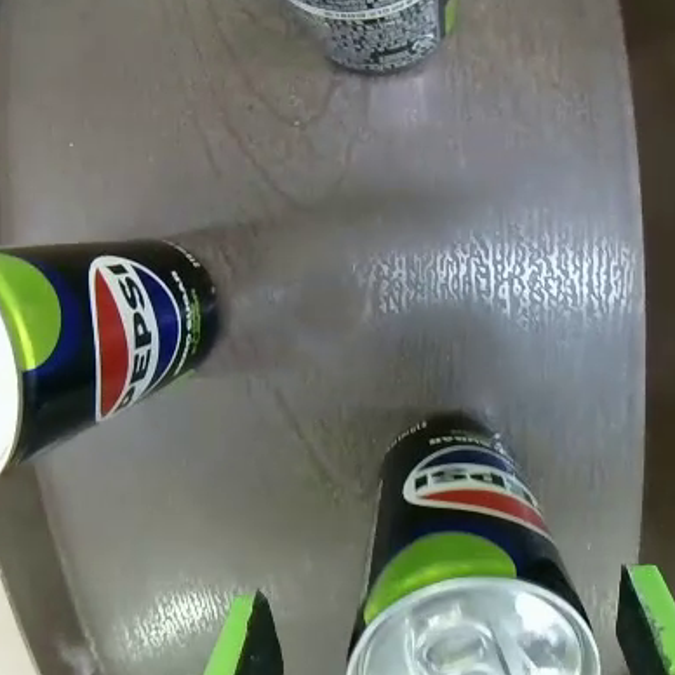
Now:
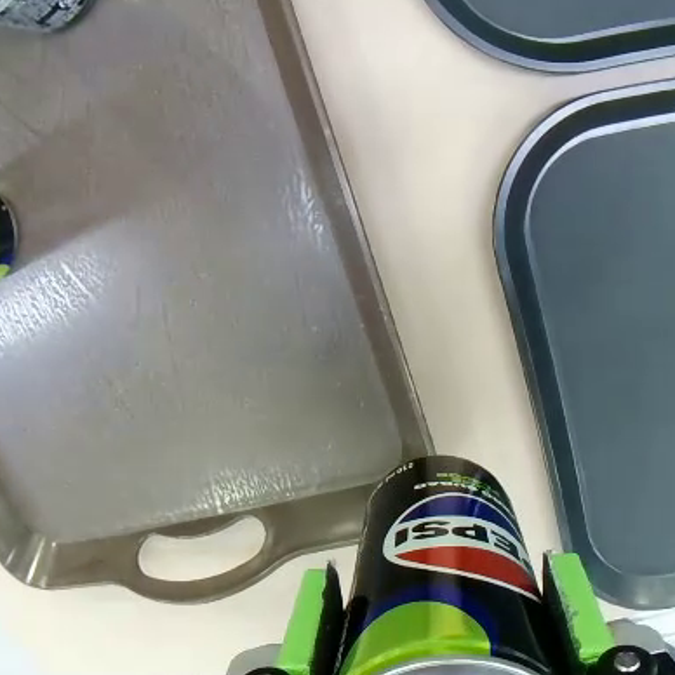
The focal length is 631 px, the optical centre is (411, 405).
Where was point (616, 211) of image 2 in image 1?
out of view
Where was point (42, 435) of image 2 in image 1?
[162, 586]
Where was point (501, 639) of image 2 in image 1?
on the gripper
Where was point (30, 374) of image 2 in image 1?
[169, 512]
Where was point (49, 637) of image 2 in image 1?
out of view
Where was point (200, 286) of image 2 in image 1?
hidden
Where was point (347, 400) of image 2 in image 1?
hidden
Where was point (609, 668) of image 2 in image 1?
on the gripper
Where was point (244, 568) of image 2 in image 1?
out of view
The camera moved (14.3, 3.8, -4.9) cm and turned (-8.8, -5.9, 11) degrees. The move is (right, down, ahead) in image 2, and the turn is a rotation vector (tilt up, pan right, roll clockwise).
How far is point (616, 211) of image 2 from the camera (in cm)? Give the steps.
Same point in image 1: out of view, so can't triangulate
Estimated depth ≈ 25.3 cm
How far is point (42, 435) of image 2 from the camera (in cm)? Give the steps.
Same point in image 1: (162, 586)
Lens distortion: too large to triangulate
Estimated depth ≈ 31.7 cm
